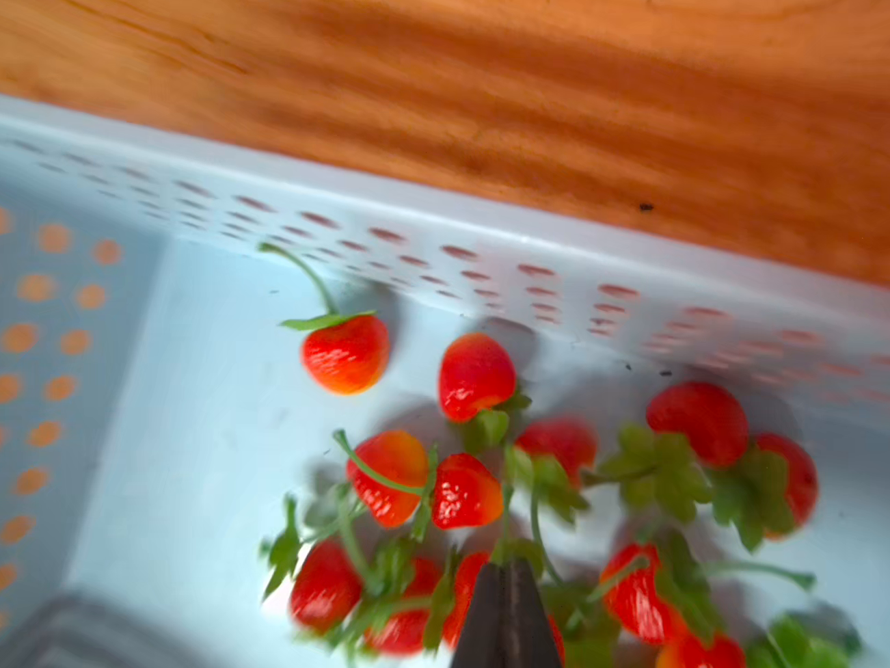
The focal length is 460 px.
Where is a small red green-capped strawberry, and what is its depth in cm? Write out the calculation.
Pixel: (326, 587)
Opposite edges: (300, 569), (354, 606)
Span in the image = √((354 − 300)² + (606 − 569)²) = 65 px
Actual span ≈ 2.0 cm
Distance from the camera = focal length × actual span / span in the image = 460 × 2.0 / 65 = 14.2 cm
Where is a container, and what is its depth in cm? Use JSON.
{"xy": [98, 413], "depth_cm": 16.5}
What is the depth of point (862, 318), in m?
0.063
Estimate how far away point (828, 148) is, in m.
0.147
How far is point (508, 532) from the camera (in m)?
0.142
